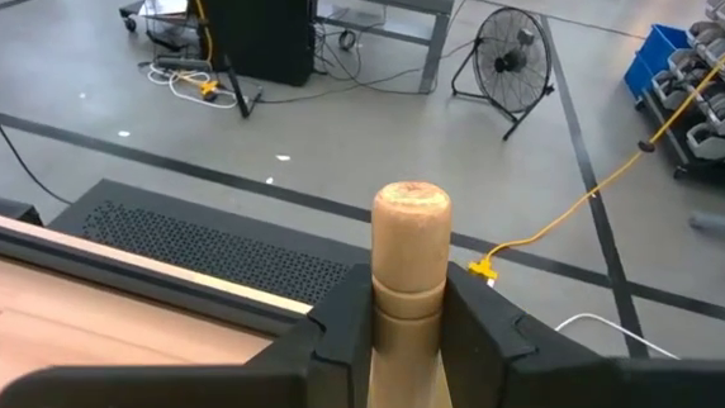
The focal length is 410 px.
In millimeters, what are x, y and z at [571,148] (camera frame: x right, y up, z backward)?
(1167, 308, -2276)

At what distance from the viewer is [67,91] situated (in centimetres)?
204.8

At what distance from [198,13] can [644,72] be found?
2920 millimetres

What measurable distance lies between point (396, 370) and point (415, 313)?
0.68 inches

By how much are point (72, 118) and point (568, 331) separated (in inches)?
89.01

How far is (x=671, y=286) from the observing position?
5.225 feet

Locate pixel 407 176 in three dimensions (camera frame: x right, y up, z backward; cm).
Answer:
(20.8, 12.5, -188.4)

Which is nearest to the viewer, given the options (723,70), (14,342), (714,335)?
(14,342)

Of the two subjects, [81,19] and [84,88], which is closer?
[84,88]

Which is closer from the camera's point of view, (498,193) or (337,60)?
(498,193)

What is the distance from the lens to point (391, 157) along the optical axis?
1972 millimetres

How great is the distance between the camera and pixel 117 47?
244.1 centimetres

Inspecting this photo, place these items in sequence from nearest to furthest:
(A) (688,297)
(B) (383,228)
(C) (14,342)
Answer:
(B) (383,228)
(C) (14,342)
(A) (688,297)

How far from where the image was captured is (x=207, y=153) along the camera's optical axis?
181.8 cm

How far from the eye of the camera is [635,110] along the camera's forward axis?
9.032 ft

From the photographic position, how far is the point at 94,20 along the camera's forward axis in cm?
266.5

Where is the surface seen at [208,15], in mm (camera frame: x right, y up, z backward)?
(-780, 956, -2084)

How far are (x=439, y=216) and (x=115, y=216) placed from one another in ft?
2.114

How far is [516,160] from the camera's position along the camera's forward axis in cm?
211.8

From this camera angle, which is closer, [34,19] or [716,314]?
[716,314]

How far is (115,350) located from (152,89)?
86.31 inches

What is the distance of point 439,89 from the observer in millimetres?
2570

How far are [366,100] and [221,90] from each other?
2.615ft
